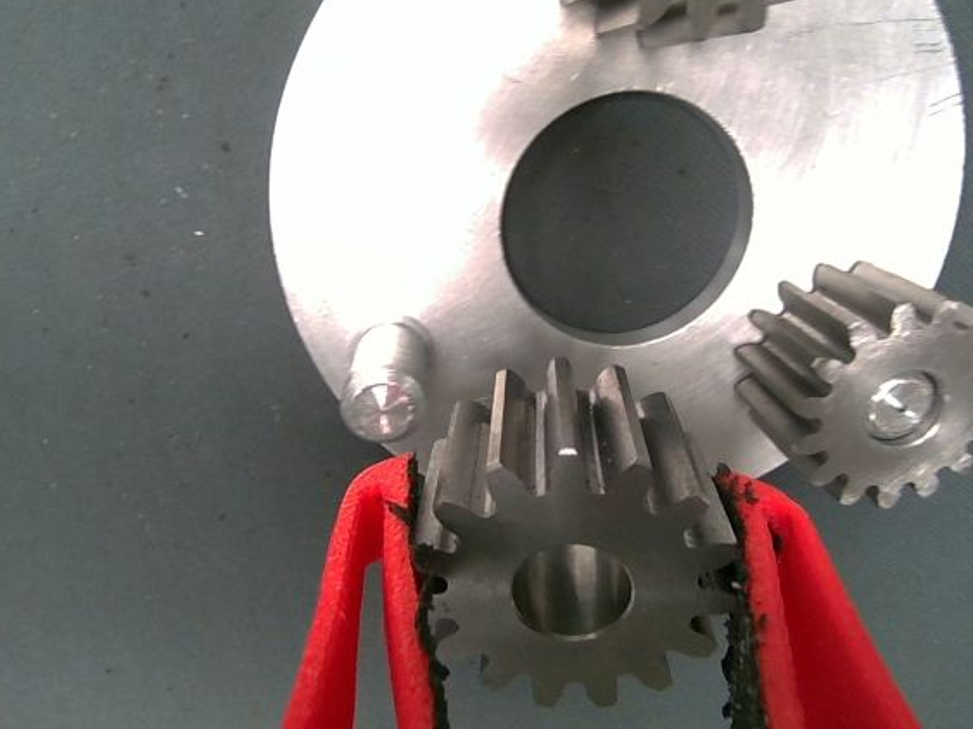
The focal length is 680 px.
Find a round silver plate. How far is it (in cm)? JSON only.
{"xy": [443, 54], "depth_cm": 12.4}
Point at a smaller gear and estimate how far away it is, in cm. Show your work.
Pixel: (873, 384)
Endpoints: (827, 488), (912, 283)
Size in the image = √((912 - 827)² + (488 - 283)²) = 222 px
True size ≈ 4.1 cm
Distance = focal length · true size / size in the image = 680 · 4.1 / 222 = 12.6 cm
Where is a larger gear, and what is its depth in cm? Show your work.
Pixel: (574, 529)
Endpoints: (423, 559), (723, 509)
Size in the image = √((723 - 423)² + (559 - 509)²) = 304 px
True size ≈ 3.8 cm
Distance = focal length · true size / size in the image = 680 · 3.8 / 304 = 8.5 cm
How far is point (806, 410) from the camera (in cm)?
12.3
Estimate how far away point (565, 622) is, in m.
0.087
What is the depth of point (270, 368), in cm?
14.7
